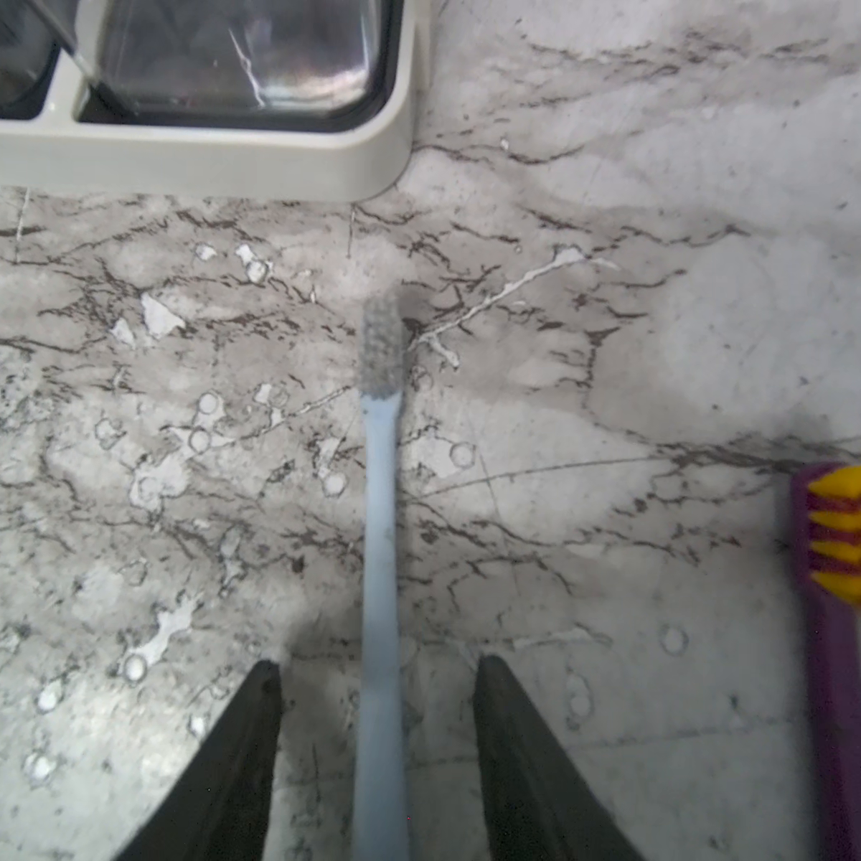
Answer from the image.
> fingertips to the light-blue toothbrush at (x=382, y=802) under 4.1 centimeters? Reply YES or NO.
YES
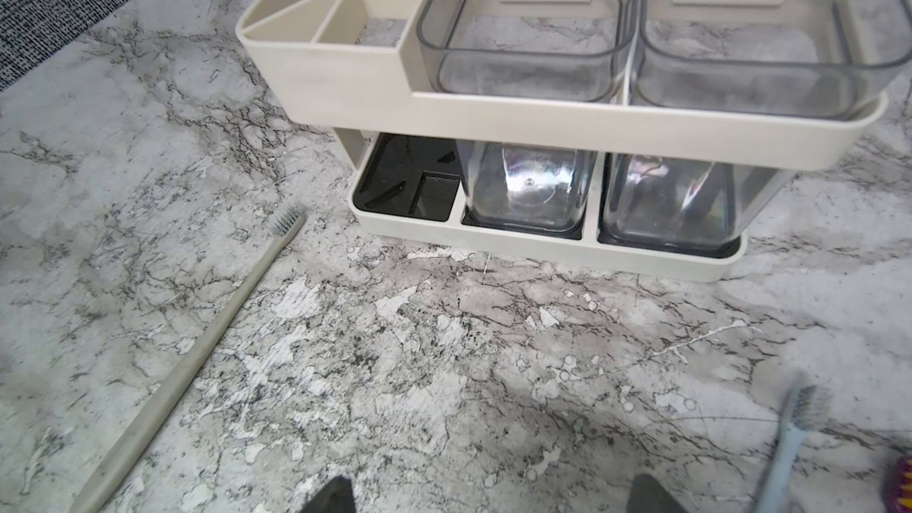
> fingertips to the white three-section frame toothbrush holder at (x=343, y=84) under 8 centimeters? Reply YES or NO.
NO
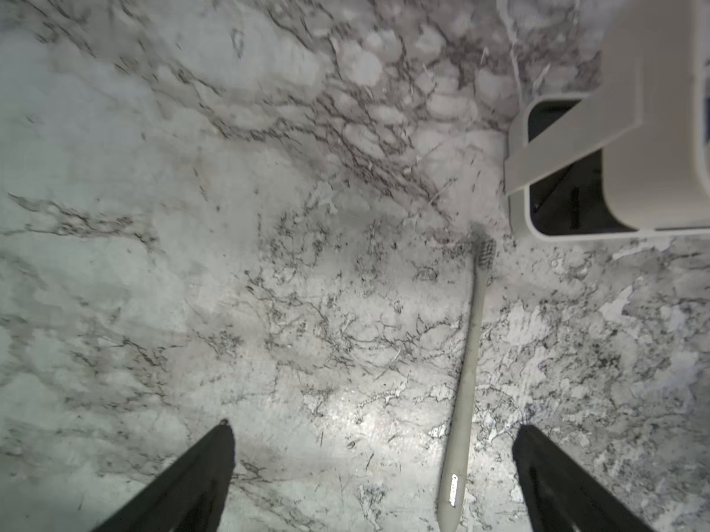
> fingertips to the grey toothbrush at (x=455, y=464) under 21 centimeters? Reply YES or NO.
YES
